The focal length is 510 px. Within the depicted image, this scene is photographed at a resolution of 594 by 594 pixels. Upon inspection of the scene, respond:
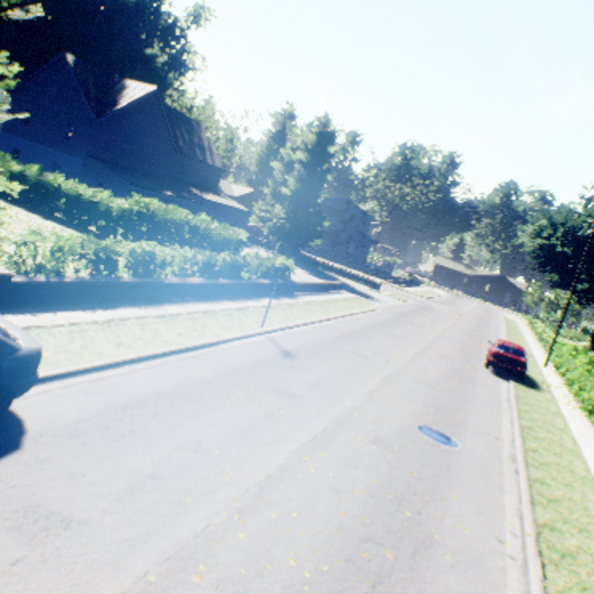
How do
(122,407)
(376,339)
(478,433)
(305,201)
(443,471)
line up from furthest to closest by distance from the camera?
1. (305,201)
2. (376,339)
3. (478,433)
4. (443,471)
5. (122,407)

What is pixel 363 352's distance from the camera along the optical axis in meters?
22.2

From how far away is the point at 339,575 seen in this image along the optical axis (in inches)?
303

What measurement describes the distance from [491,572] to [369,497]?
7.10ft

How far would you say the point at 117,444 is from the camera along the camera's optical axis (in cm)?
865

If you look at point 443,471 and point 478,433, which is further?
point 478,433

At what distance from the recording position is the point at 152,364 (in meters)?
12.5

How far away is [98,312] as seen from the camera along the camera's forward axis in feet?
47.7

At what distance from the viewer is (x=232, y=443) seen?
10.2 m

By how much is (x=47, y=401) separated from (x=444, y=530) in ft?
24.5

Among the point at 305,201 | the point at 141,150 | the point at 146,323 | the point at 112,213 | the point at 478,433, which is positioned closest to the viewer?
the point at 146,323

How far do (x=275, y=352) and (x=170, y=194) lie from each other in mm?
27353

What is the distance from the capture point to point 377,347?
2424cm

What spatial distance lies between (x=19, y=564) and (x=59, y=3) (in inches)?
2136

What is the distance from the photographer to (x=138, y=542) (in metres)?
6.76

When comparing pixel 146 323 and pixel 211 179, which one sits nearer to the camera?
pixel 146 323

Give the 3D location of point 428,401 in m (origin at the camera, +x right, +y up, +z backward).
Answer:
(4.34, -3.37, -18.20)

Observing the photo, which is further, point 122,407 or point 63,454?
point 122,407

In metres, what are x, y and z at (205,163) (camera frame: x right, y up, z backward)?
(-9.72, 14.09, -51.56)

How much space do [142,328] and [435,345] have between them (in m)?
20.2

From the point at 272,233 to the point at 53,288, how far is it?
4314 cm

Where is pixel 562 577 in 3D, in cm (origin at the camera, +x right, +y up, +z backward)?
(446, -466, -980)

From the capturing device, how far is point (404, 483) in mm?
11339
